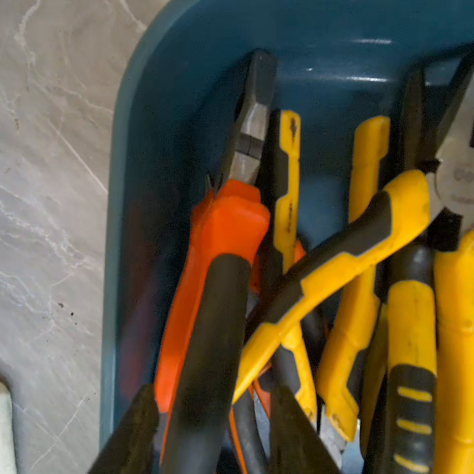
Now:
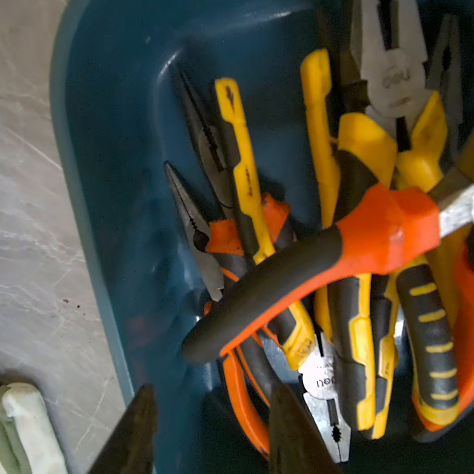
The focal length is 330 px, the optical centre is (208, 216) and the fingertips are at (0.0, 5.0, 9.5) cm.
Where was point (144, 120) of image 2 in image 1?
[196, 140]
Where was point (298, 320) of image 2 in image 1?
[303, 384]
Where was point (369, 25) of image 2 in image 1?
[463, 116]
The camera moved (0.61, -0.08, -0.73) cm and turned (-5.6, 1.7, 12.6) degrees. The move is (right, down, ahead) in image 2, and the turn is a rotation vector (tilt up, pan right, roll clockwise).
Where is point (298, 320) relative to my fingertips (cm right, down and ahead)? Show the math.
Same point in image 1: (303, 384)
Lens distortion: small
With the camera's turn undone = (303, 384) rotated by (5.6, -1.7, -12.6) degrees = (318, 322)
Disparity in x = 318 - 298 = 20 px
Pixels from centre = 318 - 208 = 110 px
Depth = (focal length × move right - pixels from centre × move ahead) / disparity = (330 × 0.61 - 110 × (-0.73)) / 20 = (201.3 - (-80.3)) / 20 = 281.6 / 20 = 14.1 cm
Right of the camera ≈ 3.8 cm
Down from the camera ≈ 4.1 cm
From the fingertips = (right, down, depth) - fingertips = (3.8, 4.1, 14.1) - (0.0, 5.0, 9.5) = (3.8, -0.9, 4.6) cm
Between the fingers? no
